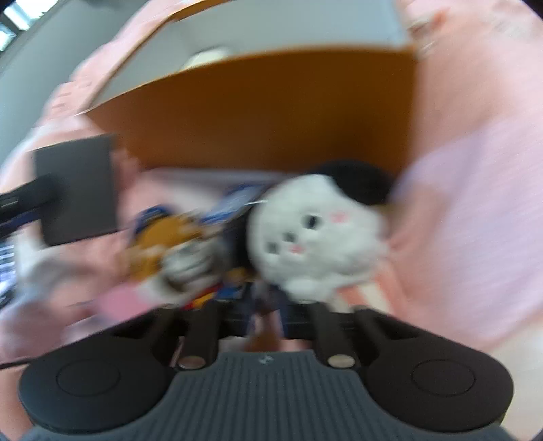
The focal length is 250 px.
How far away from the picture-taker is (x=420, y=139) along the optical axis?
6.14 inches

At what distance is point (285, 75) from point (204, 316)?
0.450ft

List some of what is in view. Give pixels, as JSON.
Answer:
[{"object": "small orange toy", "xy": [163, 241]}, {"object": "white plush", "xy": [316, 237]}]

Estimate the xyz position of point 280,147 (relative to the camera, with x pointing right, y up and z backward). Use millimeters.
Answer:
(11, 67, -204)

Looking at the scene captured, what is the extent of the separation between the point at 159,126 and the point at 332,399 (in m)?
0.245

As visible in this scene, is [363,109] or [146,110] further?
[146,110]

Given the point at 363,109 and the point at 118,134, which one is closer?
the point at 363,109

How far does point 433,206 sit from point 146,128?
0.256 meters

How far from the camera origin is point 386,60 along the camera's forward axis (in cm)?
10.2

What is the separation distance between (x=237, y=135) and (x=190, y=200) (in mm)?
88

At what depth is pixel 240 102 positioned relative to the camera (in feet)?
0.546

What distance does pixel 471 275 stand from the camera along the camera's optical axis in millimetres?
105

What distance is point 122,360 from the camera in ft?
0.169

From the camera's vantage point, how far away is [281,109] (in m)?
0.164

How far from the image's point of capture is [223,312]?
9.3 cm

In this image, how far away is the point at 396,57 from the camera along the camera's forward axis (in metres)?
0.097

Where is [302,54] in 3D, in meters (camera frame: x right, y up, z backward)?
(0.019, 0.096, -0.116)
